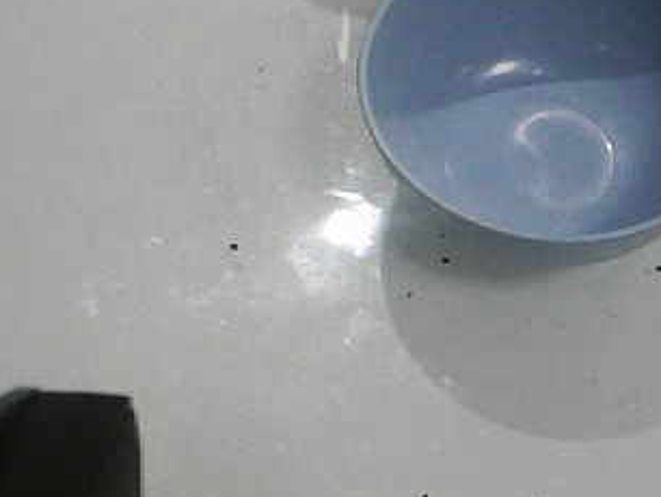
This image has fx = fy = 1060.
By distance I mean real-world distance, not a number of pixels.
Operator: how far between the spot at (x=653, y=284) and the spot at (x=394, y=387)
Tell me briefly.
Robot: Approximately 4.0 in.
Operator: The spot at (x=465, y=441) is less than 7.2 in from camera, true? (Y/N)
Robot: N
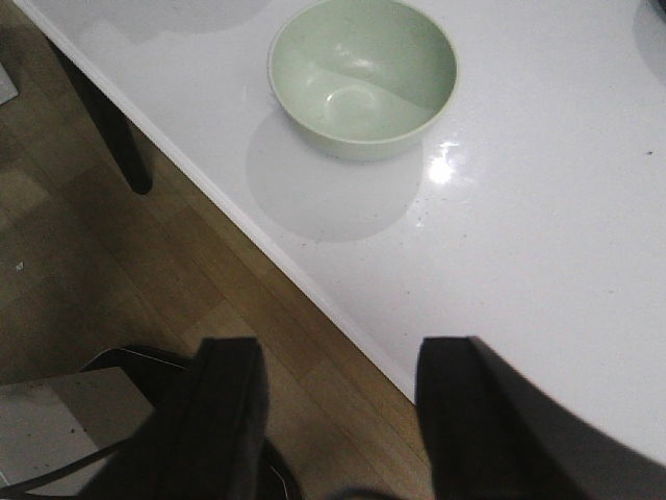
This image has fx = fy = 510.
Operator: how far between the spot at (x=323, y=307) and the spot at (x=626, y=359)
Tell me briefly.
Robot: Approximately 7.9 in.
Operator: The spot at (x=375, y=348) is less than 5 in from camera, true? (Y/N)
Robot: N
